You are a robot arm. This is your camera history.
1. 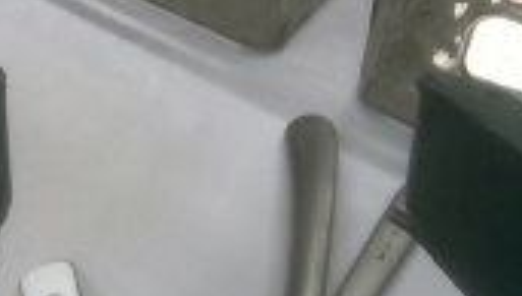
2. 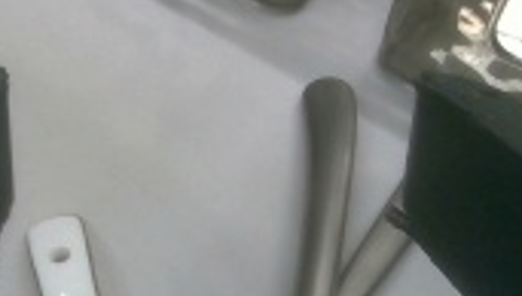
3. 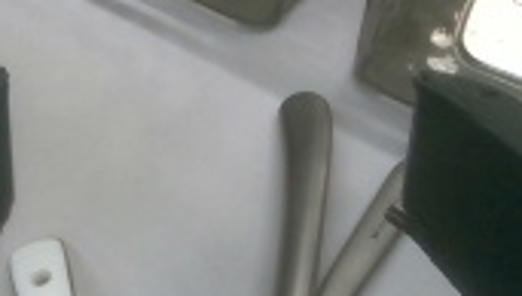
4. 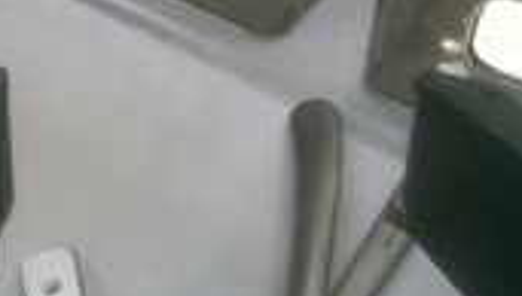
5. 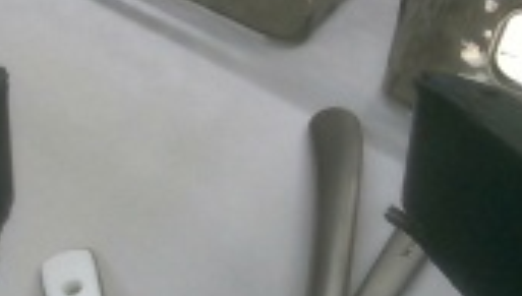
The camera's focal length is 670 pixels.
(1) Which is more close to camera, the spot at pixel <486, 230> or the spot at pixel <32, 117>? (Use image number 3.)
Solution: It looks like the spot at pixel <486, 230> is nearer.
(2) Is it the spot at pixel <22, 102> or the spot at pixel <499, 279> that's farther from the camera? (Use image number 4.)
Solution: It's the spot at pixel <22, 102>.
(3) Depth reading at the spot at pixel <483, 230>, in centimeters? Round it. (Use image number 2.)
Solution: That's 9 centimeters.
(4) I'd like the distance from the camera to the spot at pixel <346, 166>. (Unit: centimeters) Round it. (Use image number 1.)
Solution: I'd estimate 25 centimeters.
